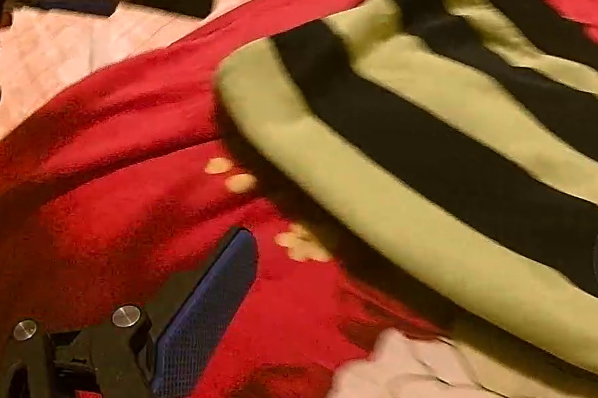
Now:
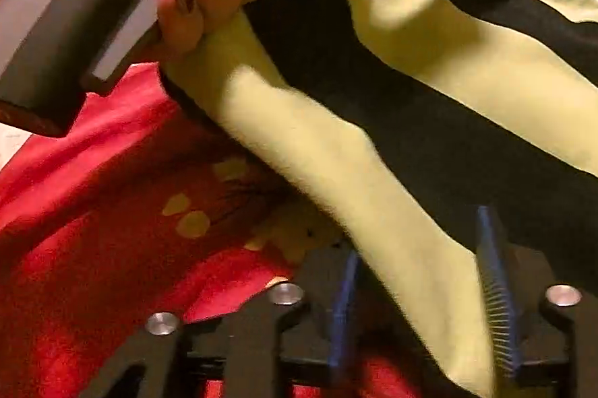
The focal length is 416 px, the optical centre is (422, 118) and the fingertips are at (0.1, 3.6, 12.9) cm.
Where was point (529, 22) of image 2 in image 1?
[482, 62]
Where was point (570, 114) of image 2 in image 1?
[508, 126]
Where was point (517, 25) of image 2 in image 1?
[473, 63]
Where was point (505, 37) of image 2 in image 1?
[465, 70]
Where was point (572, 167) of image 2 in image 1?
[504, 158]
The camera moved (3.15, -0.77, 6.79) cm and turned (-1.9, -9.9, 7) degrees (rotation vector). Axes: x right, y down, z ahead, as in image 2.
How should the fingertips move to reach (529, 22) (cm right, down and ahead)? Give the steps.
Same point in image 1: (482, 62)
Lens distortion: too large to triangulate
Estimated depth: about 17.7 cm
Right of the camera: about 4.8 cm
Down from the camera: about -4.3 cm
From the fingertips = (right, down, depth) - fingertips = (4.8, -4.3, 17.7) - (0.1, 3.6, 12.9) = (4.7, -7.9, 4.8) cm
Between the fingers? no
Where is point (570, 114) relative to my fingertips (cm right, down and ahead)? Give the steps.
Same point in image 1: (508, 126)
Lens distortion: too large to triangulate
Estimated depth: about 14.0 cm
Right of the camera: about 5.2 cm
Down from the camera: about -0.1 cm
From the fingertips = (right, down, depth) - fingertips = (5.2, -0.1, 14.0) - (0.1, 3.6, 12.9) = (5.1, -3.7, 1.1) cm
Between the fingers? no
